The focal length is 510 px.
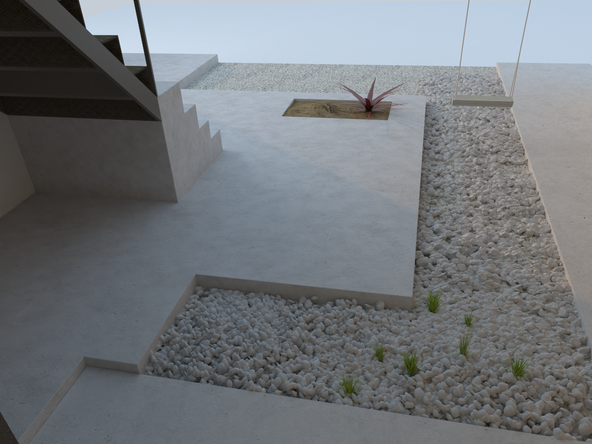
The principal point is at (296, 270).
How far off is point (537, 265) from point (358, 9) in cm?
1305

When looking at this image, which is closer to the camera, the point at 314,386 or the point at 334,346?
the point at 314,386

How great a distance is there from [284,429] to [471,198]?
7.70 feet

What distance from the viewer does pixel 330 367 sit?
2376 millimetres

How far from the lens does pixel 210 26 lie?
12809mm

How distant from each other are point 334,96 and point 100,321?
12.3ft

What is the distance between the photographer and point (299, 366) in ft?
7.76

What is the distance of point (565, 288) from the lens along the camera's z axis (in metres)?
2.75

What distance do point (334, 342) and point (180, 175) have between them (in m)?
1.78

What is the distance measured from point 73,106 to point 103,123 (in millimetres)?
211

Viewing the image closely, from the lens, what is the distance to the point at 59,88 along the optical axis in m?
2.97

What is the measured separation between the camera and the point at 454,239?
3196 mm

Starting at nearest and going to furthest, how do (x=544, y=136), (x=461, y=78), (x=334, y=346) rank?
(x=334, y=346) → (x=544, y=136) → (x=461, y=78)

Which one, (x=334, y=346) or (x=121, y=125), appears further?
(x=121, y=125)

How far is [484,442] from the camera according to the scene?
198 centimetres

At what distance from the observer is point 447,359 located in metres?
2.31

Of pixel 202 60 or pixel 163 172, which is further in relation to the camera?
pixel 202 60

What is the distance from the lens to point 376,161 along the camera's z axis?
3.99 meters

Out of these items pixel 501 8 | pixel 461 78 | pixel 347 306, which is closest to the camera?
pixel 347 306

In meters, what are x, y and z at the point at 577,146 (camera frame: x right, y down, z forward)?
(2.32, -1.02, 4.22)

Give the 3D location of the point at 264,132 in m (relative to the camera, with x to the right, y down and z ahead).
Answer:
(-0.28, -1.25, 4.61)

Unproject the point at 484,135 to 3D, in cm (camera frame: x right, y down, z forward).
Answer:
(168, -120, 456)

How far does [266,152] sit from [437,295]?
2175mm
